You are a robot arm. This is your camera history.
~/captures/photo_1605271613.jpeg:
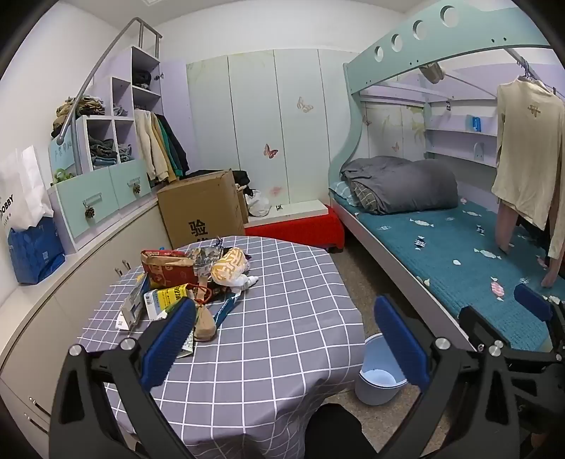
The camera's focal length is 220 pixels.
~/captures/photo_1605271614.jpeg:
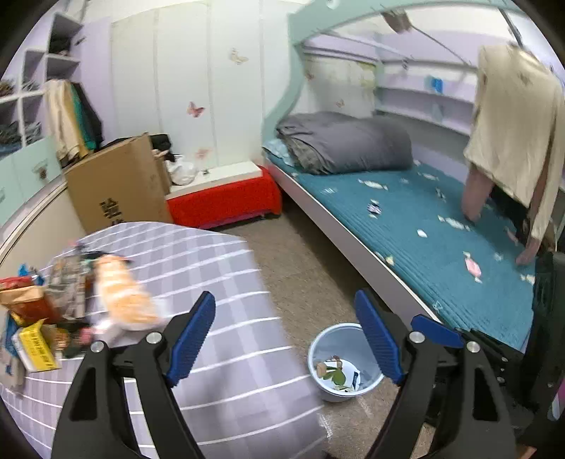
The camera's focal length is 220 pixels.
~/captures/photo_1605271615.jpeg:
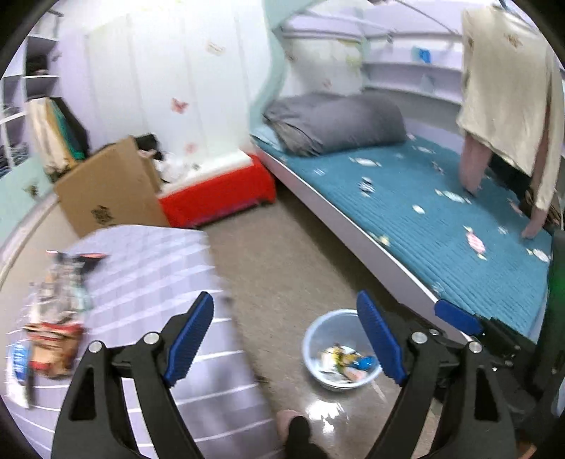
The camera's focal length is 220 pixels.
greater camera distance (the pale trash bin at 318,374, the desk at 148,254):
the pale trash bin
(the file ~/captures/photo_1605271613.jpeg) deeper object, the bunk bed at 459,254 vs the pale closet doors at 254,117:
the pale closet doors
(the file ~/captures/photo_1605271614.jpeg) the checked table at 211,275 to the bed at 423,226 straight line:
0.86 meters
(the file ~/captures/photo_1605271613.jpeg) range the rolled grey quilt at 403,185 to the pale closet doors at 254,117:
1.29 meters
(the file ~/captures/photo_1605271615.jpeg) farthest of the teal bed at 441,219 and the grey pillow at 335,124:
the grey pillow
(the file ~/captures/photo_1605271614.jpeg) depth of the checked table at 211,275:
0.24 meters
